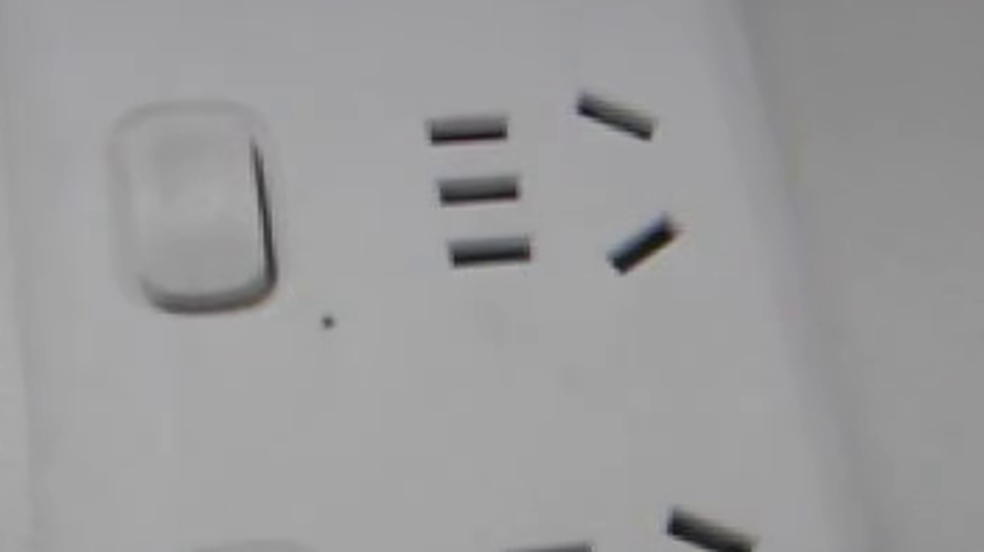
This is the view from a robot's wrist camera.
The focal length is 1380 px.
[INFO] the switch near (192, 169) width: 1.1 cm
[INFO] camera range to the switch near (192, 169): 11.5 cm
